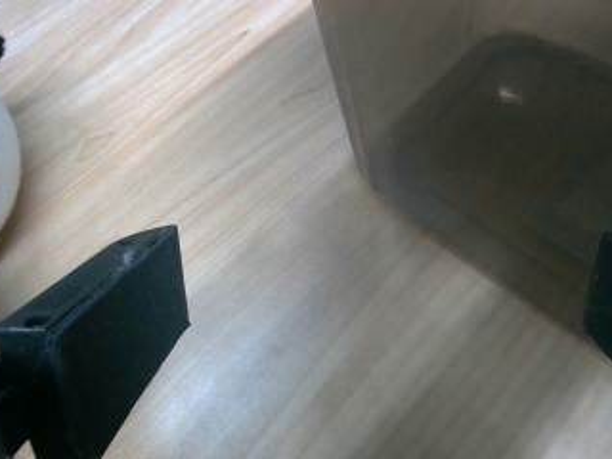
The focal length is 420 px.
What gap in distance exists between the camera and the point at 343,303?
155mm

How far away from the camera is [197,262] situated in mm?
175

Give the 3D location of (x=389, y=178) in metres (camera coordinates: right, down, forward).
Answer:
(0.035, -0.021, 0.172)

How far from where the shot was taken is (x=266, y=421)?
14.1 cm

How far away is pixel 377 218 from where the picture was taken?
168mm

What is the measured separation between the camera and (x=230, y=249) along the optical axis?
0.17 metres

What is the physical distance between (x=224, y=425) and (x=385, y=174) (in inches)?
4.41

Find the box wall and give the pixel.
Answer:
[532,144]

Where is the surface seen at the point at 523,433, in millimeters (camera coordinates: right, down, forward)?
(68, 64, 123)

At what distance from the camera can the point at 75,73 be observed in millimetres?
249

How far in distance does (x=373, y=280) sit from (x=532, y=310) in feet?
0.19

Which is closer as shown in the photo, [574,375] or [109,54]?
[574,375]

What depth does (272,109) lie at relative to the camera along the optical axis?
207 mm

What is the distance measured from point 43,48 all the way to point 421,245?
257 millimetres

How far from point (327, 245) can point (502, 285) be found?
0.07 meters

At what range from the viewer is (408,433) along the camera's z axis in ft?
0.43

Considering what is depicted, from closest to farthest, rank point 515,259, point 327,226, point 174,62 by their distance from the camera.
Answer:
1. point 515,259
2. point 327,226
3. point 174,62

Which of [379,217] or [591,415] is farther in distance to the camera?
[379,217]
